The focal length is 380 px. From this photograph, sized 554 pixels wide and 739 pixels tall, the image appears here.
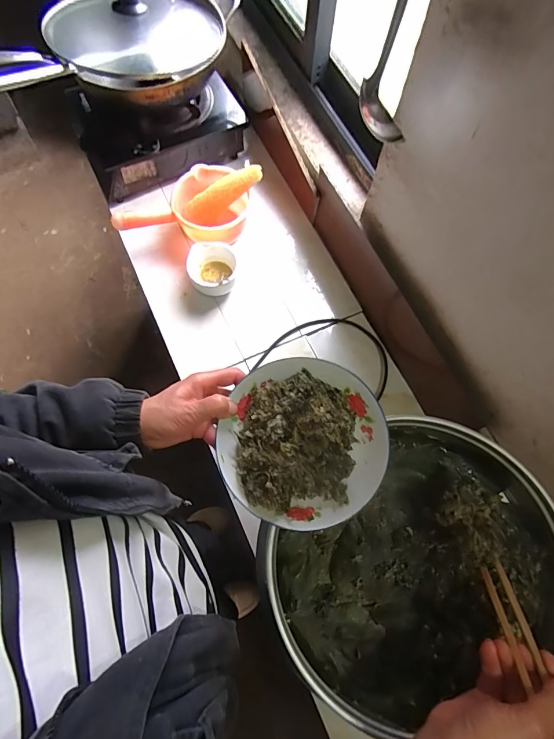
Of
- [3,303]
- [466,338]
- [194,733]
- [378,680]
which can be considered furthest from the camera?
[3,303]

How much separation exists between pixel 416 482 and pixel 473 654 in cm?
19.5

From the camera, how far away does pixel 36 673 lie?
187mm

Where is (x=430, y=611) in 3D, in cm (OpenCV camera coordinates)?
(18.4, 29.6, 43.2)

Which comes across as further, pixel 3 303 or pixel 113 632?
pixel 3 303

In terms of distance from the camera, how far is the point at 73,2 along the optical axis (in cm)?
84.2

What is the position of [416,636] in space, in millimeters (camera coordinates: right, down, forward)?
(166, 322, 423)

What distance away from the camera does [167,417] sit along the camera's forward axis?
1.260 ft

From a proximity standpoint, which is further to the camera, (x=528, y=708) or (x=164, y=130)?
(x=164, y=130)

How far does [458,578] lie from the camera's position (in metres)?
0.441

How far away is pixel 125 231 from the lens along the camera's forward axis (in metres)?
0.844

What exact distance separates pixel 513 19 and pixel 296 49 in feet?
2.091

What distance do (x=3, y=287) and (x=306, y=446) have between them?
1.808 meters

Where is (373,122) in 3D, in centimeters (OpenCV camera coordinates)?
(12.8, -32.4, 56.4)

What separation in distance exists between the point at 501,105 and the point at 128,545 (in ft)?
1.939

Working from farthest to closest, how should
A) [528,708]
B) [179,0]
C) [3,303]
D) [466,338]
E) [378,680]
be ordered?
1. [3,303]
2. [179,0]
3. [466,338]
4. [378,680]
5. [528,708]

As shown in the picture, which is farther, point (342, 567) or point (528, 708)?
point (342, 567)

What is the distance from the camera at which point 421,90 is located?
22.26 inches

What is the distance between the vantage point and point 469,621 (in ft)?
1.305

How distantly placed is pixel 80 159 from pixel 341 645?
213.7cm

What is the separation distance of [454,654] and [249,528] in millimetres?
376

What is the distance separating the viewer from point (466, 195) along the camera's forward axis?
21.69 inches

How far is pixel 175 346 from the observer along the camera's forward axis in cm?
85.5
